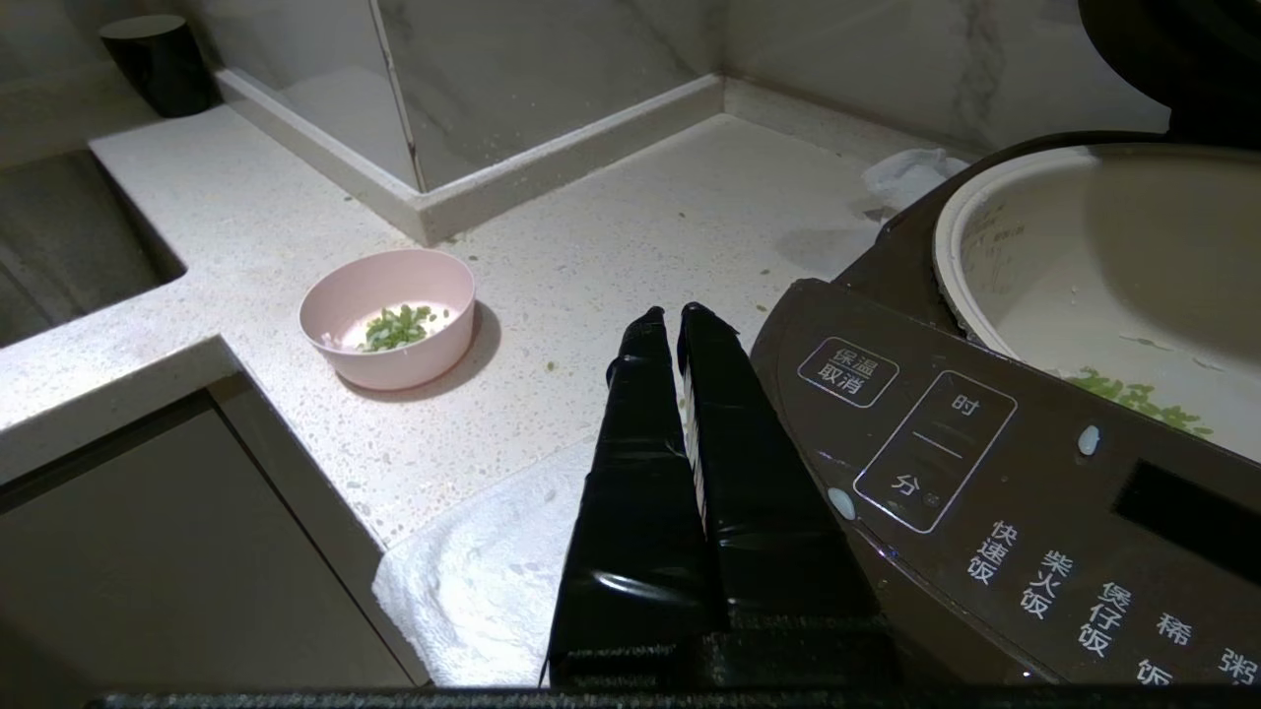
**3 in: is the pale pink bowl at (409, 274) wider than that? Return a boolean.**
True

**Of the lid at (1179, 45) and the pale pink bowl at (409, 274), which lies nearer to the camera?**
The lid is closer.

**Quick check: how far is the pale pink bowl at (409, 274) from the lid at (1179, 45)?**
About 478 mm apart.

